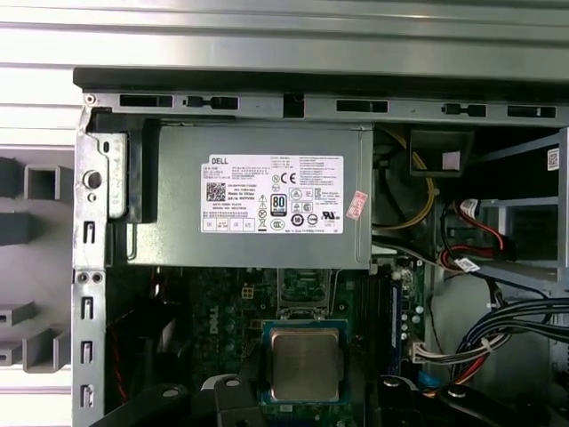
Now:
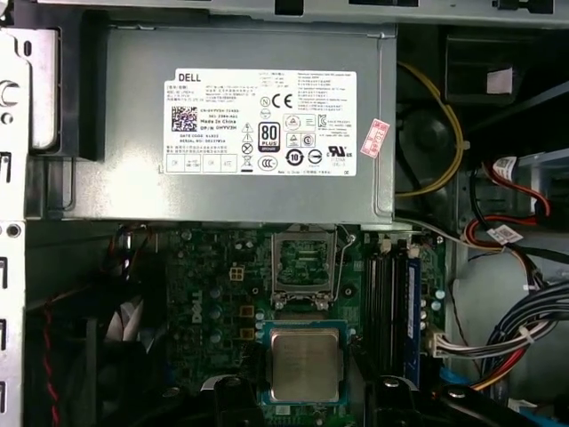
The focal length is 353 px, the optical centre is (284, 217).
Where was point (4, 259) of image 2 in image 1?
[91, 298]
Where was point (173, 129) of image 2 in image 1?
[208, 199]
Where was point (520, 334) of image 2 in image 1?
[482, 345]
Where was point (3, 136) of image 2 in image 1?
[89, 210]
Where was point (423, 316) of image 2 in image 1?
[405, 328]
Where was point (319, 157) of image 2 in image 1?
[315, 219]
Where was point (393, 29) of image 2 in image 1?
[370, 124]
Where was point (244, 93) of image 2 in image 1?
[260, 173]
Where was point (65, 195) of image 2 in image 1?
[128, 248]
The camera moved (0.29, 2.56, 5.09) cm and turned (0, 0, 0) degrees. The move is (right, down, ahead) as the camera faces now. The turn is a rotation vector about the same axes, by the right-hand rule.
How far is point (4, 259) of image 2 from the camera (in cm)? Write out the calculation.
In image 1: (91, 298)
Lens distortion: small
Without the rotation = (91, 298) rotated by (0, 0, 0) degrees = (91, 298)
Parallax in x = 91 - 4 = 87 px
Pixels from centre = 91 - 284 = -193 px
Depth = (focal length * move right - pixels from centre * move ahead) / parallax = (353 * 0.29 - (-193) * 5.09) / 87 = (102.37 - (-982.37)) / 87 = 1084.74 / 87 = 12.5 cm
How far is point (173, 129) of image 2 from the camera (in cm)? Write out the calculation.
In image 1: (208, 199)
Lens distortion: small
Without the rotation = (208, 199) rotated by (0, 0, 0) degrees = (208, 199)
Parallax in y = 199 - 129 = 70 px
Pixels from centre = 199 - 217 = -18 px
Depth = (focal length * move down - pixels from centre * move ahead) / parallax = (353 * 2.56 - (-18) * 5.09) / 70 = (903.68 - (-91.62)) / 70 = 995.3 / 70 = 14.2 cm
